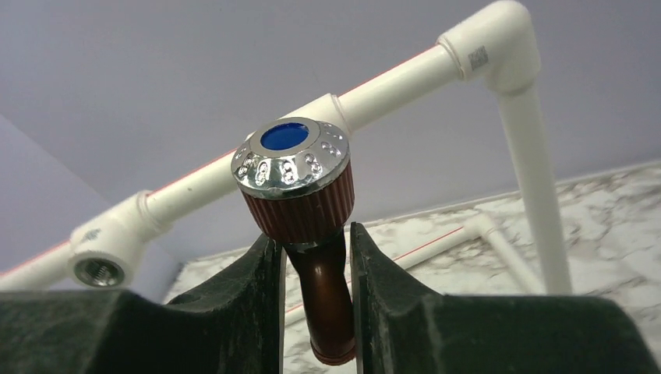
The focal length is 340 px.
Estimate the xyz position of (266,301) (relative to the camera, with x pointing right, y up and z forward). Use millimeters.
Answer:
(-17, -29, 87)

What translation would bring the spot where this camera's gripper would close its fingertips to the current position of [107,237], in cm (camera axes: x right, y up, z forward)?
(-13.4, -1.1, 5.7)

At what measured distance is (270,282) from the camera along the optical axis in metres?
0.092

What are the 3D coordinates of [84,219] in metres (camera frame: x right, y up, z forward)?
(-0.577, -0.071, 0.778)

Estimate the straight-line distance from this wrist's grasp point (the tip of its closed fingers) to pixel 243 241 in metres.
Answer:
0.736

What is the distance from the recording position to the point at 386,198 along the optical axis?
0.662 m

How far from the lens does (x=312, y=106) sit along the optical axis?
202mm

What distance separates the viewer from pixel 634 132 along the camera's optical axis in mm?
495

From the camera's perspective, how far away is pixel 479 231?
0.544 metres

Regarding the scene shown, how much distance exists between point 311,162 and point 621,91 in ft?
1.821

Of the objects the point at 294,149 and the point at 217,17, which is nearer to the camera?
the point at 294,149

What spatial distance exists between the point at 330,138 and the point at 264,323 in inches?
2.30

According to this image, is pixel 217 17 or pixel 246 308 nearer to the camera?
pixel 246 308

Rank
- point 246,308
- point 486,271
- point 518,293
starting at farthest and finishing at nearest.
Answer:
point 486,271 → point 518,293 → point 246,308

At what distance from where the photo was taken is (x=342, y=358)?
12.3 cm

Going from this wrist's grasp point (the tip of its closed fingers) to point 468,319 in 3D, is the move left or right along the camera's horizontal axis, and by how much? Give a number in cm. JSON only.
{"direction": "right", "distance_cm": 1.8}

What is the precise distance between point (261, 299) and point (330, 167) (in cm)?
4.2

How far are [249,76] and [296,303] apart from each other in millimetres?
409

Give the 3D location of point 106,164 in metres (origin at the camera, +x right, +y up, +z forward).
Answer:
(-0.505, 0.054, 0.747)

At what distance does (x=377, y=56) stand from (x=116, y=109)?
50.1 centimetres

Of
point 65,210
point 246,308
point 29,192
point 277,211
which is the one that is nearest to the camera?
point 246,308

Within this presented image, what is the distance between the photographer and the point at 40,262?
0.786ft

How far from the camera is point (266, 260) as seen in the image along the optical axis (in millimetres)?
100

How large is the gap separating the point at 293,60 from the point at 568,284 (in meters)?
0.450

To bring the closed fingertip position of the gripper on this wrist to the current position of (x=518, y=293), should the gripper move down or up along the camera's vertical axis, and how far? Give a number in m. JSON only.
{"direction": "down", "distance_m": 0.124}

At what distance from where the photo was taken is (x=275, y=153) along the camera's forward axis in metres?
0.103
